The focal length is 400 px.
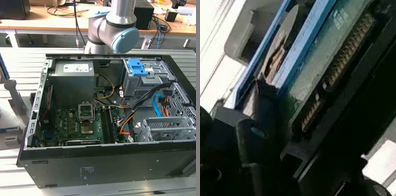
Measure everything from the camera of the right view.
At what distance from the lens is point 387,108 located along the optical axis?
11.7cm

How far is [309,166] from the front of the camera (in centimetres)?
12.4

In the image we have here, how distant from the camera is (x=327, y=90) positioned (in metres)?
0.118

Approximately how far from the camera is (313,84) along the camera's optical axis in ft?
0.410

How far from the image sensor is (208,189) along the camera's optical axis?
0.350 ft

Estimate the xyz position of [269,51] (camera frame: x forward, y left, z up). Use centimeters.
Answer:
(20.2, 1.4, 2.3)

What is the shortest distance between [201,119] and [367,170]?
344 mm

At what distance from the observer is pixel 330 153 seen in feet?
0.401

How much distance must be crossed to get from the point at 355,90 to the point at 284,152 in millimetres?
28

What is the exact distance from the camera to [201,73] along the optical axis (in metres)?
0.381

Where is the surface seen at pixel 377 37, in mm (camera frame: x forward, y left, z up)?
(111, -21, 16)

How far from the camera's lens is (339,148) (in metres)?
0.122

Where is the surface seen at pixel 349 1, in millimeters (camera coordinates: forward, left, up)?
(130, -16, 29)

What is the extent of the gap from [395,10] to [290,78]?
0.053 metres

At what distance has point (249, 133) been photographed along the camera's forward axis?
0.115 meters

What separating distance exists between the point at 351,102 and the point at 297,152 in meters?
0.022
